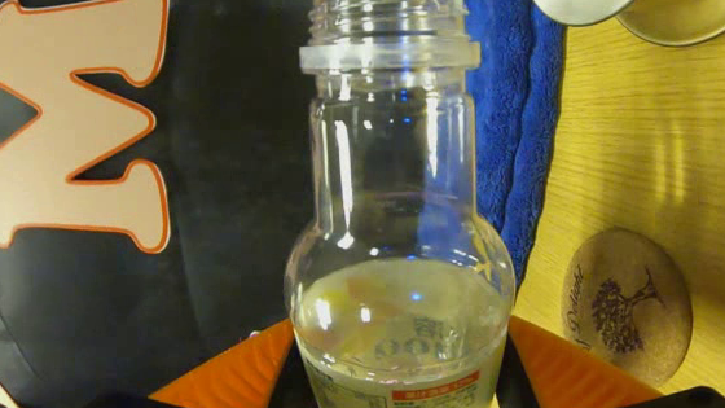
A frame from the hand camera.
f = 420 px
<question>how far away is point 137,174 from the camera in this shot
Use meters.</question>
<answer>0.437 m</answer>
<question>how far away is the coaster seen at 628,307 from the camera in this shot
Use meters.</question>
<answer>0.153 m</answer>
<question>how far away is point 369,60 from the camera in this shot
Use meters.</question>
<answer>0.070 m</answer>
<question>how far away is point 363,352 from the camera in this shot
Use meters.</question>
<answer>0.082 m</answer>
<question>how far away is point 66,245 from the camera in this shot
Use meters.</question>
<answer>0.439 m</answer>
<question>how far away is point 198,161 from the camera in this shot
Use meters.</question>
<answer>0.453 m</answer>
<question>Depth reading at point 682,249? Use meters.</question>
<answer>0.127 m</answer>
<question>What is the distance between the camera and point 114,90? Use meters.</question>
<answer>0.409 m</answer>
